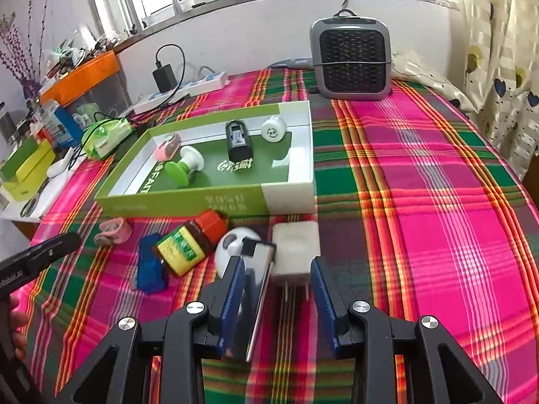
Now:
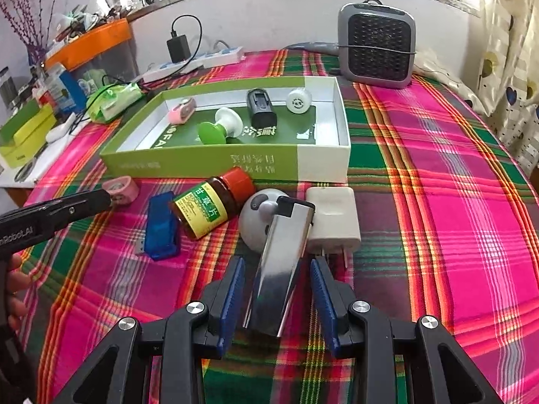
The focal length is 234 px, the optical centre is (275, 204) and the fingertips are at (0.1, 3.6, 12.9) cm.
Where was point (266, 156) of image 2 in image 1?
[236, 196]
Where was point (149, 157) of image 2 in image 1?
[136, 200]
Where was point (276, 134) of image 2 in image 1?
[252, 167]
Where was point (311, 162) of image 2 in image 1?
[279, 198]
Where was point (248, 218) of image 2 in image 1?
[221, 256]
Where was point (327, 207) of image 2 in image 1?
[290, 244]
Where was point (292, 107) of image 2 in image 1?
[267, 136]
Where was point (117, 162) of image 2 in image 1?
[110, 205]
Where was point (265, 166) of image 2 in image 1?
[237, 205]
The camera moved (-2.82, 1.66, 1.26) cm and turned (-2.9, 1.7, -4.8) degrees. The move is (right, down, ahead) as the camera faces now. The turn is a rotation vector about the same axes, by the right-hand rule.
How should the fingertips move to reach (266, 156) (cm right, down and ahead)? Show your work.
Same point in image 1: (236, 196)
Lens distortion: small
With the camera's turn undone = (236, 196) rotated by (2.9, -1.7, 4.8) degrees = (230, 180)
Disparity in x = 230 − 266 = -36 px
Pixels from centre = 230 − 275 = -45 px
Depth = (focal length × move right − pixels from centre × move ahead) ÷ disparity = (234 × (-2.82) − (-45) × 1.26) ÷ (-36) = (-659.88 − (-56.7)) ÷ (-36) = -603.18 ÷ (-36) = 16.8 cm
Right of the camera = (x − centre x) × depth ÷ focal length = (266 − 275) × 16.8 ÷ 234 = -0.6 cm
Down from the camera = (y − centre y) × depth ÷ focal length = (156 − 204) × 16.8 ÷ 234 = -3.4 cm
From the fingertips = (right, down, depth) − fingertips = (-0.6, -3.4, 16.8) − (0.1, 3.6, 12.9) = (-0.7, -7.0, 3.9) cm
Between the fingers? no
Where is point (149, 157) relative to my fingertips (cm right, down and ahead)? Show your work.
Same point in image 1: (136, 200)
Lens distortion: too large to triangulate
Estimated depth ≈ 18.1 cm
Right of the camera ≈ -11.1 cm
Down from the camera ≈ -4.1 cm
From the fingertips = (right, down, depth) − fingertips = (-11.1, -4.1, 18.1) − (0.1, 3.6, 12.9) = (-11.2, -7.7, 5.2) cm
Between the fingers? no
